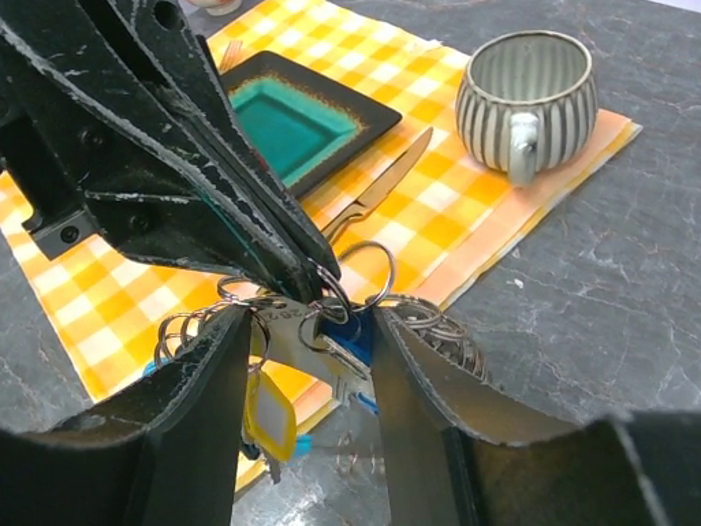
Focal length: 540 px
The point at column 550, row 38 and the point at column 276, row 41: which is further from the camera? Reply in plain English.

That's the point at column 276, row 41.

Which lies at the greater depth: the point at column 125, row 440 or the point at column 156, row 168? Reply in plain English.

The point at column 156, row 168, it's more distant.

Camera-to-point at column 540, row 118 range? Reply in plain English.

It's 36.1 cm away.

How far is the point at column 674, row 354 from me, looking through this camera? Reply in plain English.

The depth is 32.0 cm.

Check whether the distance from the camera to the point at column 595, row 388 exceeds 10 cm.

yep

